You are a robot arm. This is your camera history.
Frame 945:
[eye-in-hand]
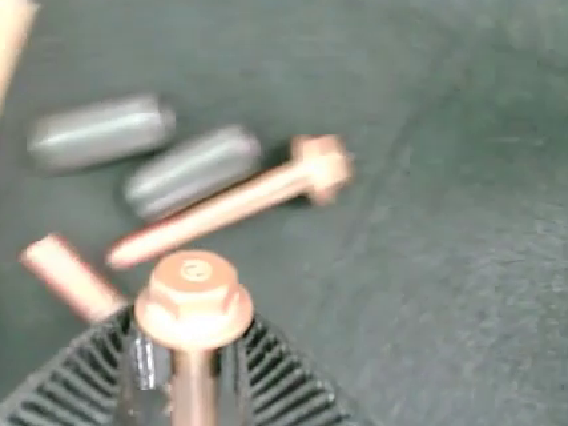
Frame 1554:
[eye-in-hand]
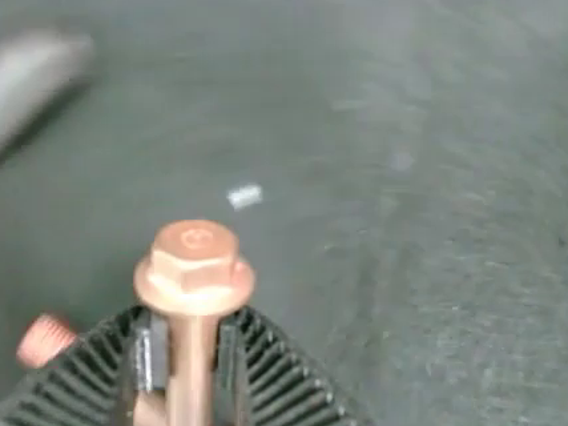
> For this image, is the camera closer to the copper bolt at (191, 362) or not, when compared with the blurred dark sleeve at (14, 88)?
yes
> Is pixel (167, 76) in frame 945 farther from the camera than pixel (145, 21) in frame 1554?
yes
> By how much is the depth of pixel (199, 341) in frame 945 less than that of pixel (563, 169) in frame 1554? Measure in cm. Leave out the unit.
2.7
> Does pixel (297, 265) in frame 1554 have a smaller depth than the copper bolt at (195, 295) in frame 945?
no
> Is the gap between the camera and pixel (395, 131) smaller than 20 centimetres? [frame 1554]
yes
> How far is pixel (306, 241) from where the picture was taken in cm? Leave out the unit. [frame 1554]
15.6
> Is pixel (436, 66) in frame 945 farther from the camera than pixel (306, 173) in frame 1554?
yes
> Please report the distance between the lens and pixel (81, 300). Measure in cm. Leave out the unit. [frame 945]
19.6
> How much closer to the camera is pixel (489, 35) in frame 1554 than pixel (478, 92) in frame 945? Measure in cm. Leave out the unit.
3.9
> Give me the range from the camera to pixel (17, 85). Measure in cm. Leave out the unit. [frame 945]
19.1
